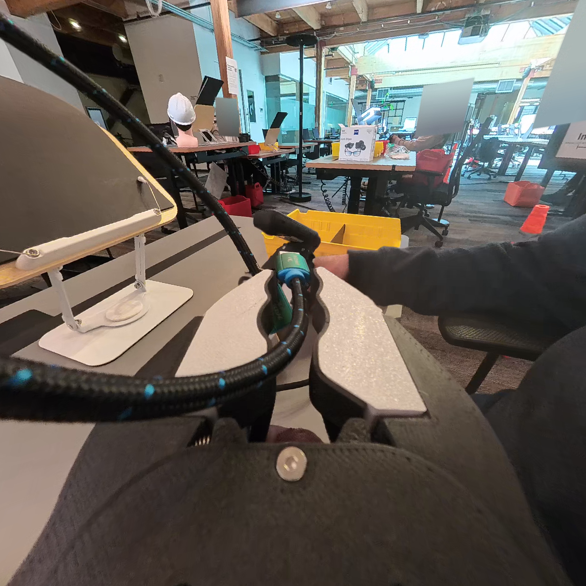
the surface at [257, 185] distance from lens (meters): 3.7
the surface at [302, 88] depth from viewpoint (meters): 3.3
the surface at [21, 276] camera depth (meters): 0.3
